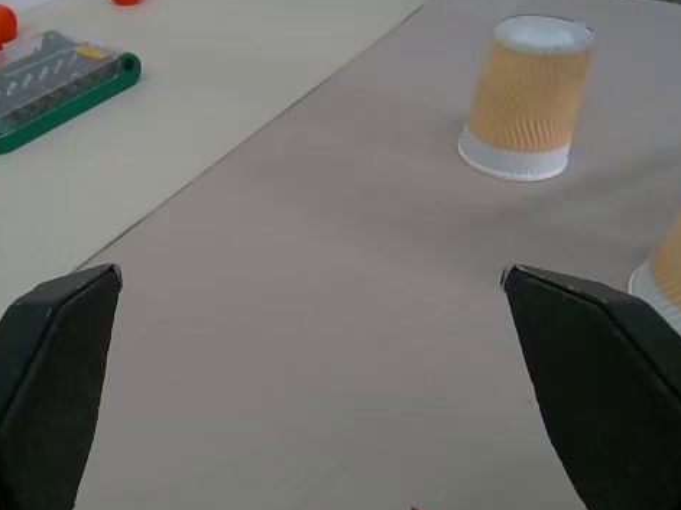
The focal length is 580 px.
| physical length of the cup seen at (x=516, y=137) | 10.4cm |
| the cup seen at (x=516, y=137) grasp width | 6.4cm |
